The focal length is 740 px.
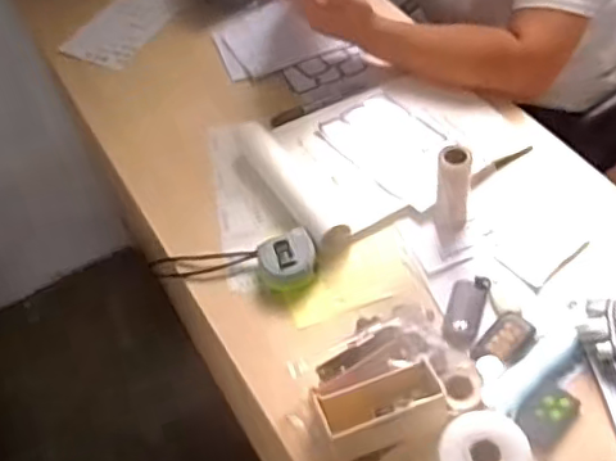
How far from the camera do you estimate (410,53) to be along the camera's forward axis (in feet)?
3.247

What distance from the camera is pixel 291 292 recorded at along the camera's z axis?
809mm

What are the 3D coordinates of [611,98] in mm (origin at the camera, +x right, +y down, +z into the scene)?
(522, -227, 1244)

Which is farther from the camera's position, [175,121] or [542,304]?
[175,121]

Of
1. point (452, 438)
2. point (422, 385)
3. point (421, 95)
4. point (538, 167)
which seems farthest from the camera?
point (421, 95)

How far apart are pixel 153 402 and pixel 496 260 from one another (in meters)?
0.971

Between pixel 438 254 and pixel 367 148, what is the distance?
19.0 centimetres

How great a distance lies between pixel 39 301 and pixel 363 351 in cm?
121.8

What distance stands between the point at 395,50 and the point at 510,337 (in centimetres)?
44.3

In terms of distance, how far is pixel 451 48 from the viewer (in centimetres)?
97.2

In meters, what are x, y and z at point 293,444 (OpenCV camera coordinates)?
(-0.013, 0.203, 0.701)

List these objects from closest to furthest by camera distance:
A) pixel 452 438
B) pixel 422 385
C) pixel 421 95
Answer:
pixel 452 438, pixel 422 385, pixel 421 95

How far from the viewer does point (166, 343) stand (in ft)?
5.229

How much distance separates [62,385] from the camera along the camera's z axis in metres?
1.516

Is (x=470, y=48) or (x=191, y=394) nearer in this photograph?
(x=470, y=48)

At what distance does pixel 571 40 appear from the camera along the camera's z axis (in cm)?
97.2

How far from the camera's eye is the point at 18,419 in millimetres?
1437

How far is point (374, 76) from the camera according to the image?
1.022m

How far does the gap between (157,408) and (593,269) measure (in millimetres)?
1036

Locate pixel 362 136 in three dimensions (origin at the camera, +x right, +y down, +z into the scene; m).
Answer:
(0.071, -0.121, 0.956)

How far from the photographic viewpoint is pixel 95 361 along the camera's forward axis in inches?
61.37

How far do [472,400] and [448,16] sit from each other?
27.55 inches

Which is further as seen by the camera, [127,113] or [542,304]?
[127,113]
